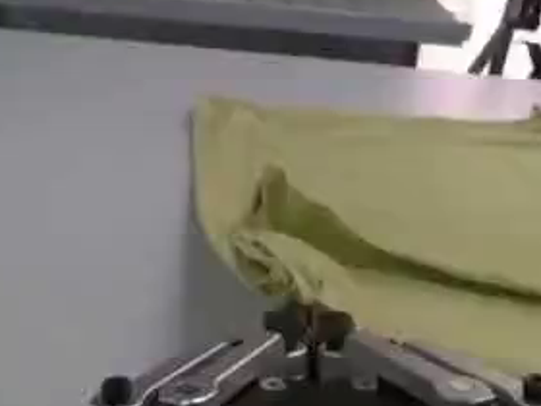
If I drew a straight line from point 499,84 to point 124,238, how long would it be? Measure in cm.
41.7 centimetres
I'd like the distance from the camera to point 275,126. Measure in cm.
44.2 centimetres
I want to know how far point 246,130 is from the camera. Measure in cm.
42.4 centimetres
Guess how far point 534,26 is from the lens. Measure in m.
1.274 metres
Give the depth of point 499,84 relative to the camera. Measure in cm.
59.3 centimetres
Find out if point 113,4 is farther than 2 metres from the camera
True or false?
False
